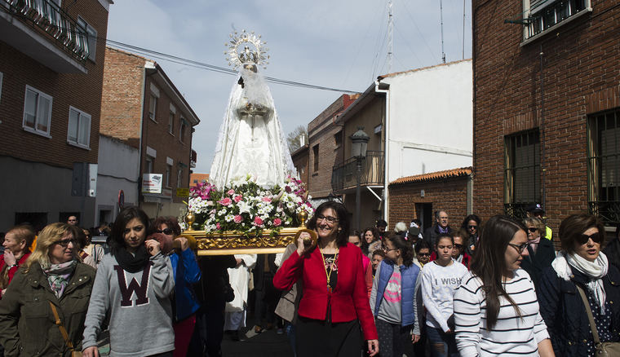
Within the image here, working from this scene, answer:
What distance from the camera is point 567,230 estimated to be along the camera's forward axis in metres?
3.31

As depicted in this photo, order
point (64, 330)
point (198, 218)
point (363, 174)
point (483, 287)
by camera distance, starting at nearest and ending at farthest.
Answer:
point (483, 287), point (64, 330), point (198, 218), point (363, 174)

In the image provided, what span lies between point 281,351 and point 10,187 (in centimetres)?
833

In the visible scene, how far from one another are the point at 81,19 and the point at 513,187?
13.3m

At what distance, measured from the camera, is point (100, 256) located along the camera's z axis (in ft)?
20.0

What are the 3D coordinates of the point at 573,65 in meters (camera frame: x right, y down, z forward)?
(4.42, -1.89, 7.21)

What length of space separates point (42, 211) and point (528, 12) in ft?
41.4

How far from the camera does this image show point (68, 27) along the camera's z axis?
12.3 m

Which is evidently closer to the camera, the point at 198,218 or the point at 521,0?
the point at 198,218

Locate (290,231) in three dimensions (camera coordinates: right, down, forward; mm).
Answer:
(-197, 518, 4230)

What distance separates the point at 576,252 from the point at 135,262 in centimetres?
323

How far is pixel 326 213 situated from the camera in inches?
134

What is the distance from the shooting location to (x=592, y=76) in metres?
6.84

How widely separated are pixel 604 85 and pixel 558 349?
525 centimetres

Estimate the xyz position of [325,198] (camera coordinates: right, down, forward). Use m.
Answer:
(0.85, 1.13, 24.34)

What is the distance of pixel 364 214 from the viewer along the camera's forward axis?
18.6 m

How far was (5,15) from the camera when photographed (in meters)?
9.08

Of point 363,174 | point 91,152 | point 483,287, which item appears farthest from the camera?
point 363,174

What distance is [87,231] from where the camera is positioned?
6.61 meters

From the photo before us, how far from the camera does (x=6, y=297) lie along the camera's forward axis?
10.3ft

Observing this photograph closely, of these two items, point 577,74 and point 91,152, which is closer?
point 577,74

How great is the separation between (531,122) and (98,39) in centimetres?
1362

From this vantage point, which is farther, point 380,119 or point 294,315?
point 380,119
